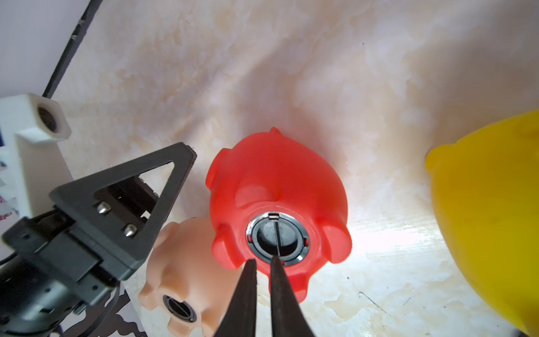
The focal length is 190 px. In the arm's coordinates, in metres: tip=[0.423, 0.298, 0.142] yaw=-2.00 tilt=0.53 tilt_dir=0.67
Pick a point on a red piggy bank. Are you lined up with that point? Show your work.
Red piggy bank: pixel (279, 205)
Going straight down, the gripper lands at: (287, 233)
Error right in the picture ≈ -0.004 m
Error up in the picture ≈ 0.020 m
Picture right, in the arm's axes = (cos(yaw), sin(yaw)) = (cos(-2.00), sin(-2.00)) = (-0.416, -0.909)
Picture up, in the arm's axes = (-sin(yaw), cos(yaw)) = (0.909, -0.416)
Move = error right × picture right + error up × picture up = -0.004 × (-0.416, -0.909) + 0.020 × (0.909, -0.416) = (0.020, -0.005) m
Target = tip + move = (0.423, 0.298) + (0.020, -0.005) = (0.443, 0.293) m
Distance to move = √(0.020² + (-0.005)²) = 0.021 m
Lined up (within 0.02 m)? 0.021 ≥ 0.02, so no
